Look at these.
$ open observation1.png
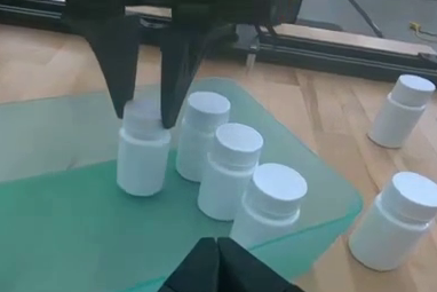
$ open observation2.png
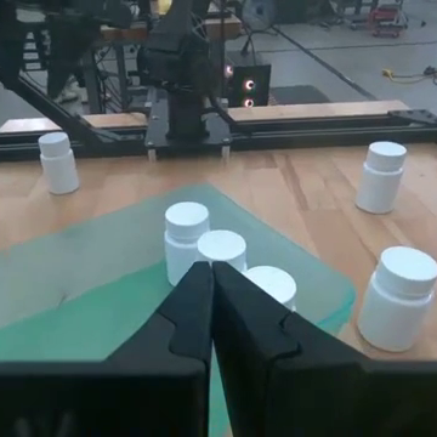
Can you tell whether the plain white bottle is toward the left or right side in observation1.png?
right
